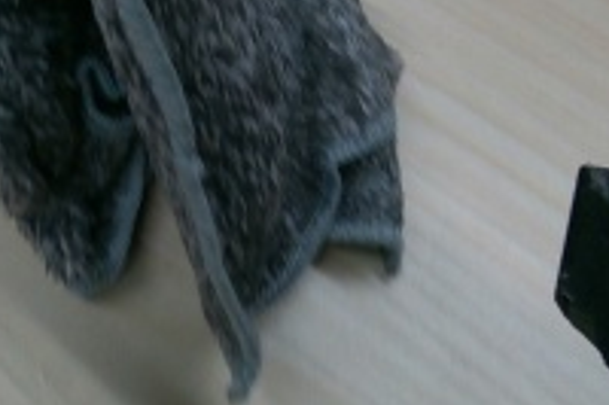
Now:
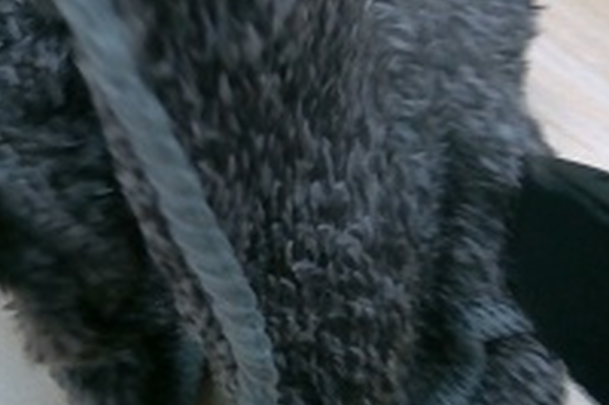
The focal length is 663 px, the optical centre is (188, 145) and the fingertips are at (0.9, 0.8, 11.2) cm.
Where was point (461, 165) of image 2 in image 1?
[316, 51]
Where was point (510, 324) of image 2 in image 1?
[355, 152]
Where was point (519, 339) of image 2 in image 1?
[367, 170]
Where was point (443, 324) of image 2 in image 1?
[313, 166]
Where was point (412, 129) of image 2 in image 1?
[277, 19]
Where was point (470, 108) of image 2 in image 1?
[318, 9]
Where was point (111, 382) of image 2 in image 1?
[62, 228]
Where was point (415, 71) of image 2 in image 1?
out of view
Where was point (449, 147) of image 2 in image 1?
[306, 39]
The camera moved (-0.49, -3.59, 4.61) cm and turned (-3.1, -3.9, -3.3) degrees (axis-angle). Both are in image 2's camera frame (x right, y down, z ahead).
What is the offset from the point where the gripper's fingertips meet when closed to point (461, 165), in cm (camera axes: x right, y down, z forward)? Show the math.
In image 1: (316, 51)
Lens distortion: small
With the camera's turn undone = (316, 51) rotated by (3.1, 3.9, 3.3) degrees = (371, 21)
Parallax in y = 21 - 165 = -144 px
Pixels from centre = 21 - 145 = -124 px
Depth = (focal length * move down - pixels from centre * move ahead) / parallax = (663 * (-3.59) - (-124) * 4.61) / (-144) = (-2380.17 - (-571.64)) / (-144) = -1808.53 / (-144) = 12.6 cm
Right of the camera = (x - centre x) * depth / focal length = (461 - 188) * 12.6 / 663 = 5.2 cm
Down from the camera = (y - centre y) * depth / focal length = (165 - 145) * 12.6 / 663 = 0.4 cm
From the fingertips = (right, down, depth) - fingertips = (5.2, 0.4, 12.6) - (0.9, 0.8, 11.2) = (4.3, -0.4, 1.4) cm
Would closing now pinch that exact spot? maybe
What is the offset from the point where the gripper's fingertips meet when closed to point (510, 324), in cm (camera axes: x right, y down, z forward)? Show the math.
In image 1: (355, 152)
Lens distortion: small
With the camera's turn undone = (355, 152) rotated by (3.1, 3.9, 3.3) degrees = (404, 127)
Parallax in y = 127 - 324 = -197 px
Pixels from centre = 127 - 145 = -18 px
Depth = (focal length * move down - pixels from centre * move ahead) / parallax = (663 * (-3.59) - (-18) * 4.61) / (-197) = (-2380.17 - (-82.98)) / (-197) = -2297.19 / (-197) = 11.7 cm
Right of the camera = (x - centre x) * depth / focal length = (510 - 188) * 11.7 / 663 = 5.7 cm
Down from the camera = (y - centre y) * depth / focal length = (324 - 145) * 11.7 / 663 = 3.2 cm
From the fingertips = (right, down, depth) - fingertips = (5.7, 3.2, 11.7) - (0.9, 0.8, 11.2) = (4.8, 2.4, 0.5) cm
Would closing now pinch that exact spot? no
